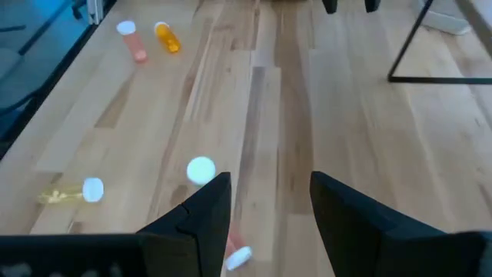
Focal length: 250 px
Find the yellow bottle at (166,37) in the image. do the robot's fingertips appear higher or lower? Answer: lower
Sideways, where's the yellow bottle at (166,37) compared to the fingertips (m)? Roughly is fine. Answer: 0.16 metres to the left
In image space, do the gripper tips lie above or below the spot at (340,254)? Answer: above
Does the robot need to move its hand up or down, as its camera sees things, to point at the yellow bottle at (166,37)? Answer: up
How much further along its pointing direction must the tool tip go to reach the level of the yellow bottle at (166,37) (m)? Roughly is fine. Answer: 0.37 metres
